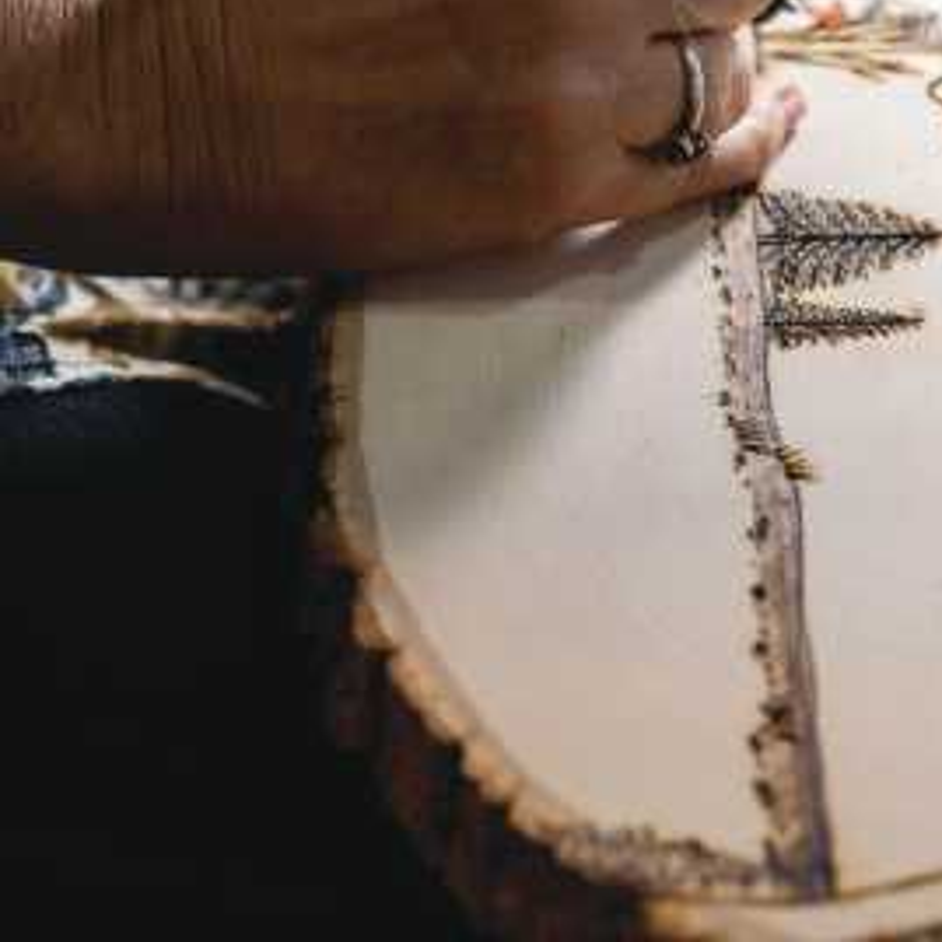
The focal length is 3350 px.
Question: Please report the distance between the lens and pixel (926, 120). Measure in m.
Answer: 0.556

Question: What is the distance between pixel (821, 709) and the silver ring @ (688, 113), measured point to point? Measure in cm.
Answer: 10.5

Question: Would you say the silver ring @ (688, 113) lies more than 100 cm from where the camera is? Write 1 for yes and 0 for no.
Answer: 0

